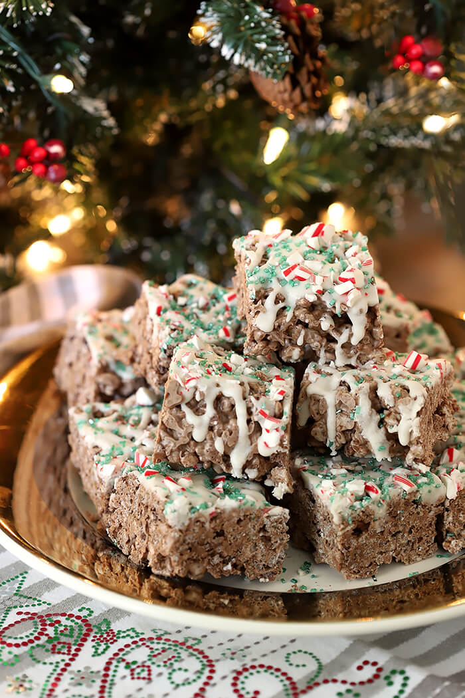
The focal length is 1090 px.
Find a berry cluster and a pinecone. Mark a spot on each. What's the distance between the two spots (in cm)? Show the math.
Berry cluster: at (420, 56), depth ≈ 73.2 cm
Pinecone: at (299, 70), depth ≈ 69.4 cm
Gap in the image plane ≈ 8.5 cm
Depth gap = 73.2 - 69.4 = 3.8 cm
Total distance = √(gap in the image plane² + depth gap²) = √(8.5² + 3.8²) = 9.3 cm
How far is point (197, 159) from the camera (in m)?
0.917
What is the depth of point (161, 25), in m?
0.773
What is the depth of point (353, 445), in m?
0.596
